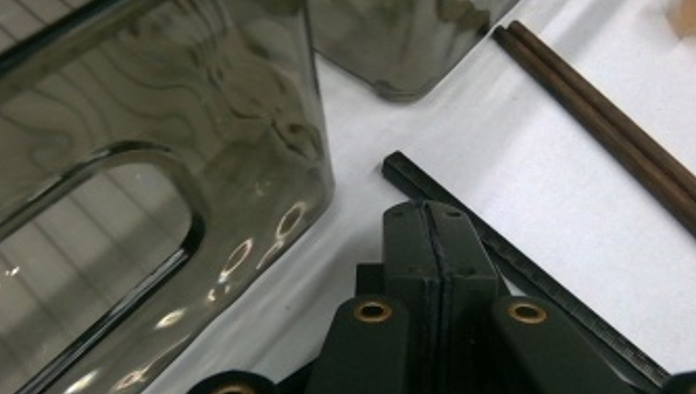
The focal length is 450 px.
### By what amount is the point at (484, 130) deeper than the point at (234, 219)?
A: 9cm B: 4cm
B

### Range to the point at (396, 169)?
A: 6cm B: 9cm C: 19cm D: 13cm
D

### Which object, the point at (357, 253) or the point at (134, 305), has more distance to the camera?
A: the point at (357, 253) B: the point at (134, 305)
A

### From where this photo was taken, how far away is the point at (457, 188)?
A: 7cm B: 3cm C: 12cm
C

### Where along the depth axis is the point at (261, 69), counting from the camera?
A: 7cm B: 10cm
A

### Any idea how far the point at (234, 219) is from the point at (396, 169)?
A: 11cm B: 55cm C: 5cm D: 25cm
C

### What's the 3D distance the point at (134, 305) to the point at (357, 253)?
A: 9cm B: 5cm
B

